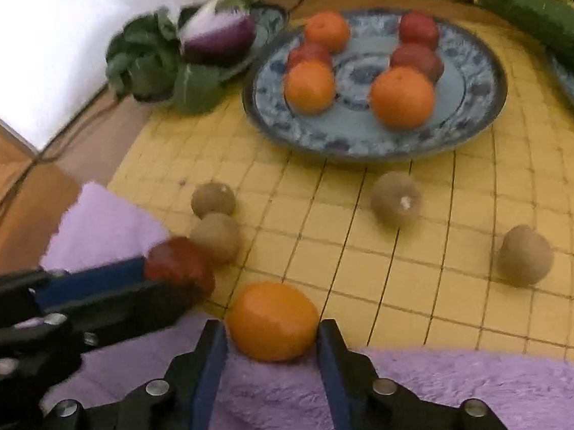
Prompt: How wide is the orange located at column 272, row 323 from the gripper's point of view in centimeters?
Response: 3.5

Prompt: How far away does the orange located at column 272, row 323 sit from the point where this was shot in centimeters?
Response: 10.9

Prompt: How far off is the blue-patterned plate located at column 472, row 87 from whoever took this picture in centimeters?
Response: 14.5

